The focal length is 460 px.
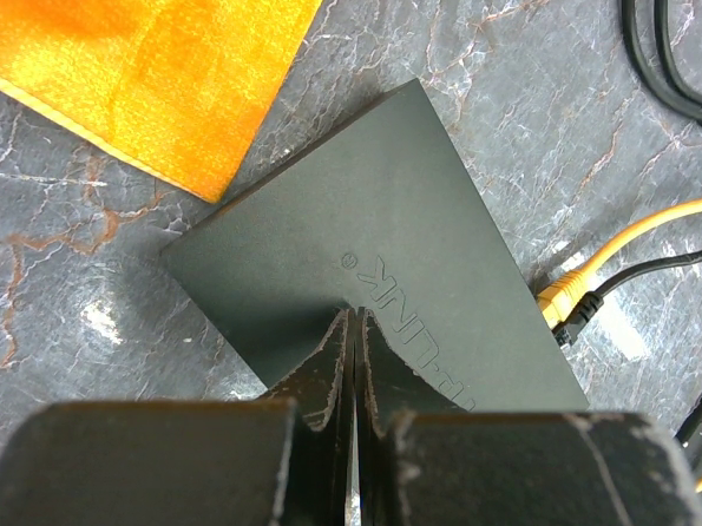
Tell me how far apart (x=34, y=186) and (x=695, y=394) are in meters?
0.344

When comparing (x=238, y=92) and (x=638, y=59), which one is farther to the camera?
(x=638, y=59)

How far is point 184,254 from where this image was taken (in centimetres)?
13.3

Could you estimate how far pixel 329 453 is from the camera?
0.146 ft

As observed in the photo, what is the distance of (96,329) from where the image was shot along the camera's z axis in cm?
14.9

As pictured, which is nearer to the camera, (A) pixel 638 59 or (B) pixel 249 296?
(B) pixel 249 296

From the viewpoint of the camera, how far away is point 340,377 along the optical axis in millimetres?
93

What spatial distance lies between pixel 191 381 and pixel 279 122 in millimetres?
96

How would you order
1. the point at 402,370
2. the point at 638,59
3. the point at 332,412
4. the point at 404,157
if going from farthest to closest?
1. the point at 638,59
2. the point at 404,157
3. the point at 402,370
4. the point at 332,412

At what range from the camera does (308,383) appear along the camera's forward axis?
0.088 m

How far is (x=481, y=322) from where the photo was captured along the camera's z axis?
0.570ft

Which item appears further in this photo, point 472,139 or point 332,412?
point 472,139

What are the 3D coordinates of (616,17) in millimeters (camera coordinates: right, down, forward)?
(124, -115, 210)

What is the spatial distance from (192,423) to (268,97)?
141 millimetres

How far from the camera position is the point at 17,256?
0.139 meters

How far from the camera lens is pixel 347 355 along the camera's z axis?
10.8 cm

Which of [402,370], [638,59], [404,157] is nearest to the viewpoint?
[402,370]

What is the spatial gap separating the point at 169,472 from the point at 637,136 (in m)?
0.260

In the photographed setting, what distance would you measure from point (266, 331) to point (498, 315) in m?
0.089

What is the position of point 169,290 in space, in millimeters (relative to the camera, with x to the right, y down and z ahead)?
(-61, 9, 156)

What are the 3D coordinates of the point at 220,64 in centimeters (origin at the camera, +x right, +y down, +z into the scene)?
(-4.2, -6.3, 14.8)

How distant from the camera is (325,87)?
0.544 ft

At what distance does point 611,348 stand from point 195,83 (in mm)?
231
